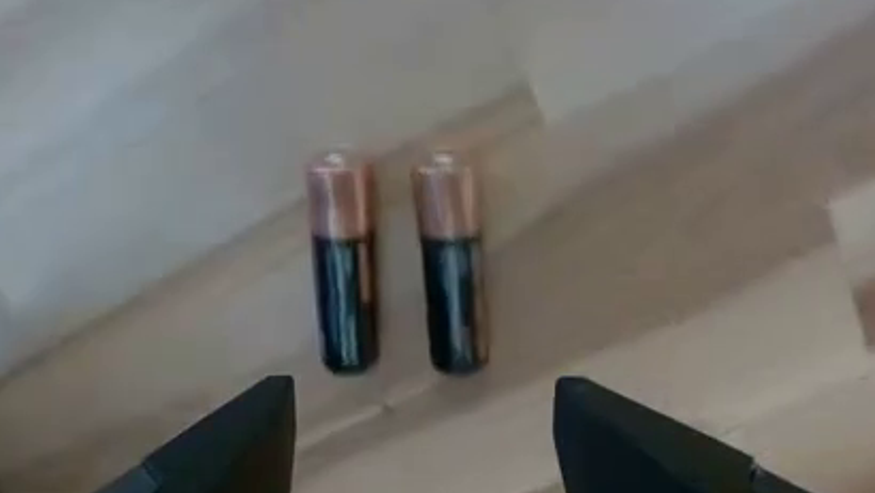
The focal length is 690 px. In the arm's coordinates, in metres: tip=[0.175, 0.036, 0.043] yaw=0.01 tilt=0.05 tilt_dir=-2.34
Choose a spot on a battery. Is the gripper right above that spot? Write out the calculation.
Battery: at (340, 186)
Spot straight below the gripper: (424, 295)
Gap right in the image ~ -0.018 m
Gap up in the image ~ 0.025 m
Image right, in the arm's axes = (cos(yaw), sin(yaw)) = (cos(0.01), sin(0.01)) = (1.000, 0.010)
Image up, in the arm's axes = (-sin(yaw), cos(yaw)) = (-0.010, 1.000)
Move = gap right * image right + gap up * image up = -0.018 * (1.000, 0.010) + 0.025 * (-0.010, 1.000) = (-0.018, 0.025) m
Goal = tip + move = (0.175, 0.036) + (-0.018, 0.025) = (0.157, 0.061) m
Distance to move = sqrt((-0.018)**2 + 0.025**2) = 0.031 m
Lined up (within 0.02 m)? 0.031 >= 0.02, so no
